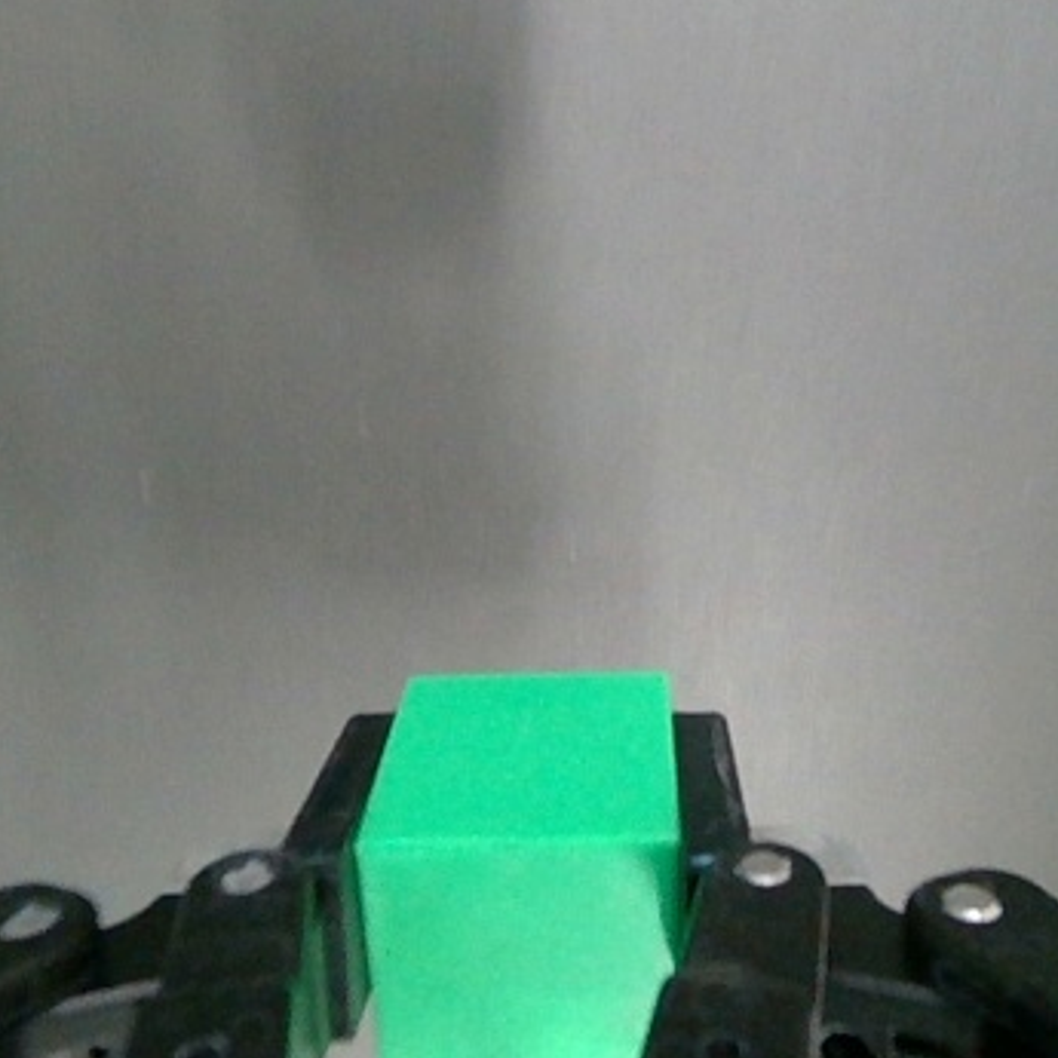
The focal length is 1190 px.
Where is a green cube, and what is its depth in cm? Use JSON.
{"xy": [522, 863], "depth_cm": 12.2}
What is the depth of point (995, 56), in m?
0.219
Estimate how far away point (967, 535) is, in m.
0.258
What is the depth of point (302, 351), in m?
0.232
